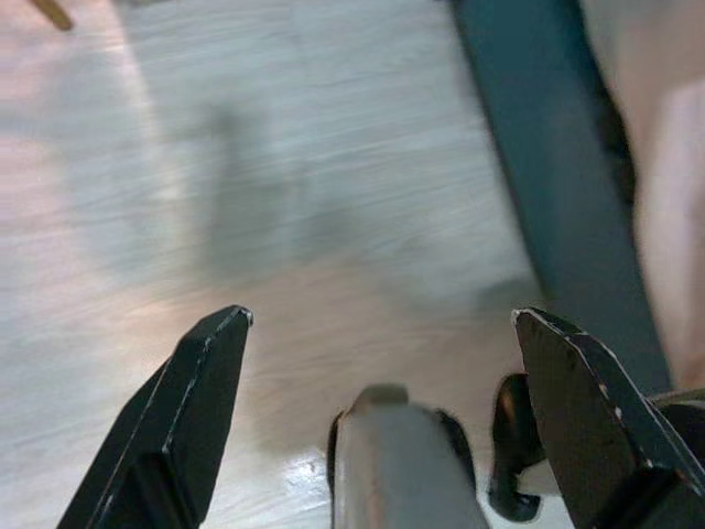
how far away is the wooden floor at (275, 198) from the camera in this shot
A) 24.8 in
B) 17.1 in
A) 24.8 in
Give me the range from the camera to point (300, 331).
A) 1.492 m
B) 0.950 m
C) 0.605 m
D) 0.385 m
C) 0.605 m
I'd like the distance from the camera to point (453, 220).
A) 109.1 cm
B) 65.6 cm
B) 65.6 cm
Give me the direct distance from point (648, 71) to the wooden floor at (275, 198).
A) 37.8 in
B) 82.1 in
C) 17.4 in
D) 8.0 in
C) 17.4 in
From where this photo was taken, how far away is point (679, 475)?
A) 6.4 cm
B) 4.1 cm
A) 6.4 cm
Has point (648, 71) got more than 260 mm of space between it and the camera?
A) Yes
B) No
A) Yes
